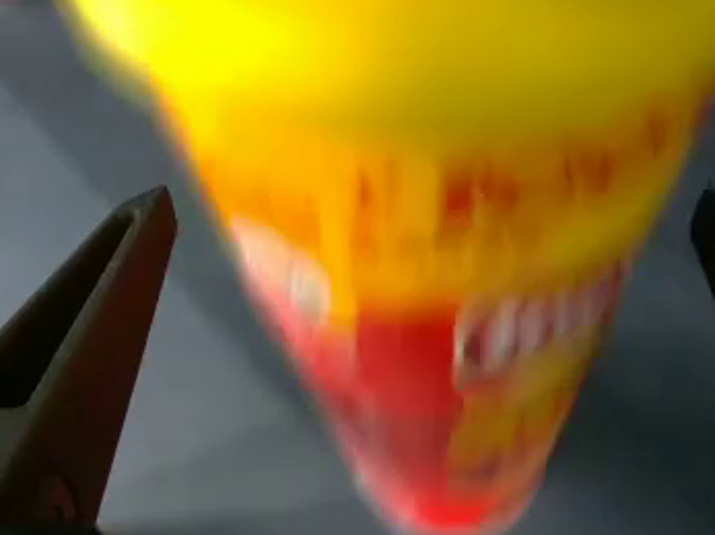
I need to know which of pixel <95, 291> and pixel <223, 307> is farther from the camera.
pixel <223, 307>

Estimate the distance from the camera to pixel <681, 252>. Give it in inches. Roughly is fine.
10 inches

Let me know the depth of pixel <137, 132>. Give it in inches. Roughly is fine.
13 inches

Depth to pixel <231, 317>, please. Give it in inches. Roughly is fine.
11 inches

Could you estimate how far pixel <524, 511> is from the camera (inches)? Roughly is fine.
9 inches

Guess how far pixel <219, 311> is from the lens. Give it in inches. Roughly is fine.
11 inches

I need the actual distance from pixel <223, 307> to pixel <95, 291>, not the on-screen one. Give it in inches. Roughly is fine.
7 inches

